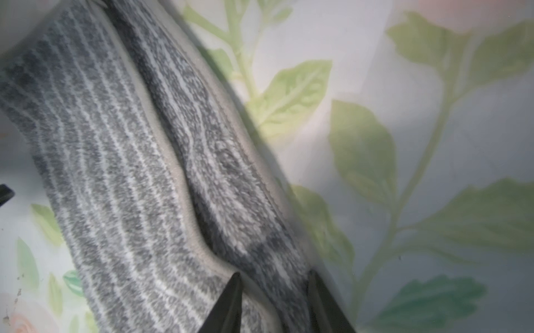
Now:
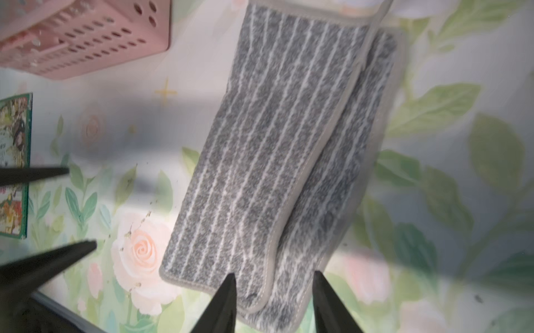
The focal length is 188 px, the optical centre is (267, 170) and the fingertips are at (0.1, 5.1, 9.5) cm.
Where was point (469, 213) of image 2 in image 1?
[347, 240]
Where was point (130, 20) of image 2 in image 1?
out of view
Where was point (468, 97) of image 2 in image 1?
[320, 80]
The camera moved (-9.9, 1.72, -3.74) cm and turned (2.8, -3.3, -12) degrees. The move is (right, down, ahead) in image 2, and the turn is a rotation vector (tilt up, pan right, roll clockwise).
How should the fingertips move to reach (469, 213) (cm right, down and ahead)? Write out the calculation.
Match in image 1: (347, 240)
Lens distortion: small
With the camera's turn undone = (347, 240) rotated by (-2.8, 3.3, 12) degrees = (344, 270)
Parallax in x = 344 - 469 = -125 px
Pixels from centre = 344 - 267 = 77 px
Depth = (focal length * move right - pixels from centre * move ahead) / parallax = (188 * (-9.9) - 77 * (-3.74)) / (-125) = (-1861.2 - (-287.98)) / (-125) = -1573.22 / (-125) = 12.6 cm
Right of the camera: about 13.6 cm
Down from the camera: about 2.7 cm
Offset = (right, down, depth) - fingertips = (13.6, 2.7, 12.6) - (0.1, 5.1, 9.5) = (13.5, -2.4, 3.1) cm
Between the fingers? no
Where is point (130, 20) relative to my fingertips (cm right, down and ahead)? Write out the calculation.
Match in image 1: out of view, so can't triangulate
Depth: about 17.0 cm
Right of the camera: about -12.5 cm
Down from the camera: about -12.8 cm
Offset = (right, down, depth) - fingertips = (-12.5, -12.8, 17.0) - (0.1, 5.1, 9.5) = (-12.6, -17.9, 7.5) cm
Between the fingers? no
